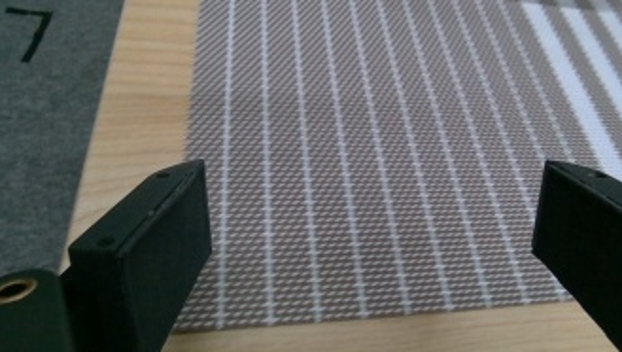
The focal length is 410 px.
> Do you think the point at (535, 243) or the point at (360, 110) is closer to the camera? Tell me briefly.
The point at (535, 243) is closer to the camera.
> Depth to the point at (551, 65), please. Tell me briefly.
About 17.4 cm.
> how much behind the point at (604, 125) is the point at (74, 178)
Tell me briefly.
Close to 63.4 cm.
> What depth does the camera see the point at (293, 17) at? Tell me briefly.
Approximately 16.7 cm.
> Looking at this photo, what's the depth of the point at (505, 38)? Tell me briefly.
That's 17.9 cm.
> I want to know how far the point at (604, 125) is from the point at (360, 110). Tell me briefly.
About 10.4 cm.
